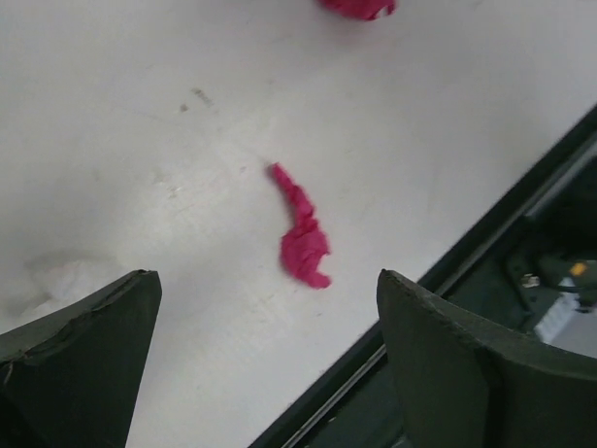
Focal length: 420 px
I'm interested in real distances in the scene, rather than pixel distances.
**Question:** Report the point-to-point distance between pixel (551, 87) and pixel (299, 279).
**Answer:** They're about 35cm apart.

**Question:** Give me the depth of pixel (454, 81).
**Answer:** Roughly 41cm from the viewpoint.

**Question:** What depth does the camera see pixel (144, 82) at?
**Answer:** It's about 29cm away.

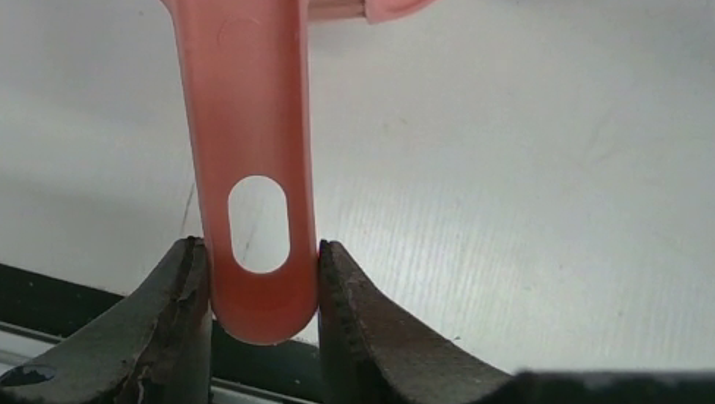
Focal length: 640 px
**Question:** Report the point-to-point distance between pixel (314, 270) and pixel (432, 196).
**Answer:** They're about 26cm apart.

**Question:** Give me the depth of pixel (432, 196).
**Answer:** Roughly 39cm from the viewpoint.

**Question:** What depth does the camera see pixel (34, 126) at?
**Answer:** It's about 36cm away.

